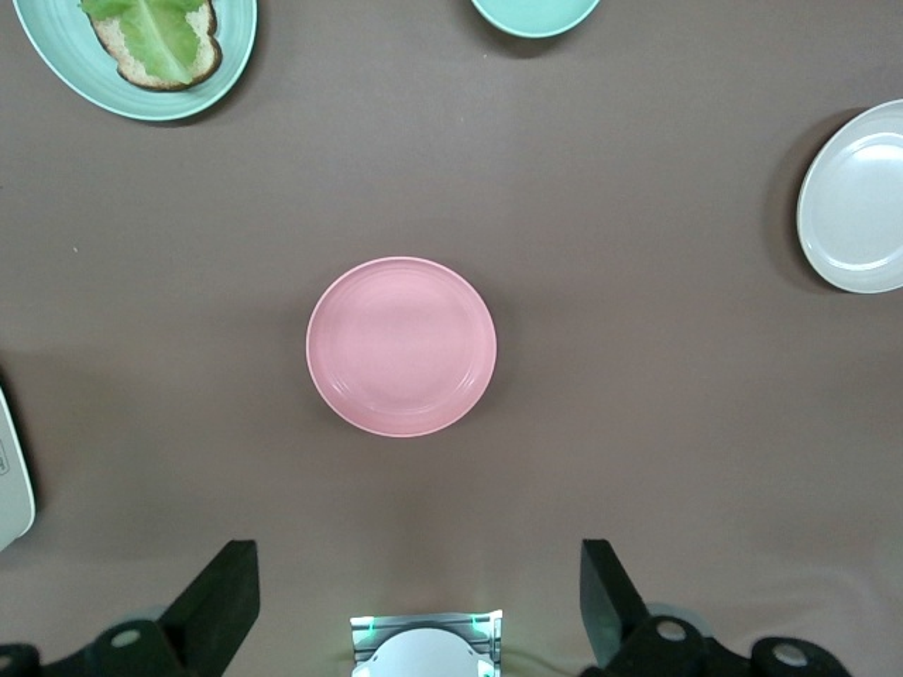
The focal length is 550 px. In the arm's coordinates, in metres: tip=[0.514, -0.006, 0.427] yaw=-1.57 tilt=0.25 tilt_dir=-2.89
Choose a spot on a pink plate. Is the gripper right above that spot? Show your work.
Pink plate: at (400, 330)
Going straight down, the gripper lands at: (419, 274)
Gap right in the picture ≈ -0.023 m
Gap up in the picture ≈ -0.061 m
Picture right, in the arm's axes = (cos(yaw), sin(yaw)) = (cos(-1.57), sin(-1.57)) = (0.001, -1.000)
Picture up, in the arm's axes = (-sin(yaw), cos(yaw)) = (1.000, 0.001)
Move = gap right × picture right + gap up × picture up = -0.023 × (0.001, -1.000) + (-0.061) × (1.000, 0.001) = (-0.061, 0.023) m
New position = tip + move = (0.514, -0.006) + (-0.061, 0.023) = (0.453, 0.017) m
Distance to move = √((-0.061)² + 0.023²) = 0.065 m
Lined up (within 0.02 m)? 0.065 ≥ 0.02, so no
